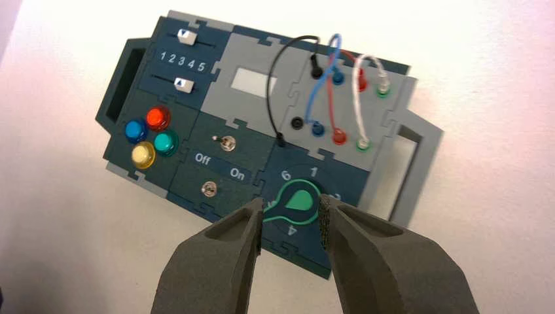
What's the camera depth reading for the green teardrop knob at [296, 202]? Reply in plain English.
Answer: About 255 millimeters.
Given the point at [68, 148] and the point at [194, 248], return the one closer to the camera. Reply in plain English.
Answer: The point at [194, 248] is closest.
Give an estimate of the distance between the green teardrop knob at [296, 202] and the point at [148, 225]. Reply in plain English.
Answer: My estimate is 274 millimeters.
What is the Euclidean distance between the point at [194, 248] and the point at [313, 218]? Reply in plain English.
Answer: My estimate is 182 millimeters.
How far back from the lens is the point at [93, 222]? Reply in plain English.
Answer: The camera is 450 millimeters from the point at [93, 222].
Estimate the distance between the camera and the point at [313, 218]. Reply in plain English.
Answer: Maybe 250 millimeters.
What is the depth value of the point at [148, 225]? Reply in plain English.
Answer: Around 420 millimeters.
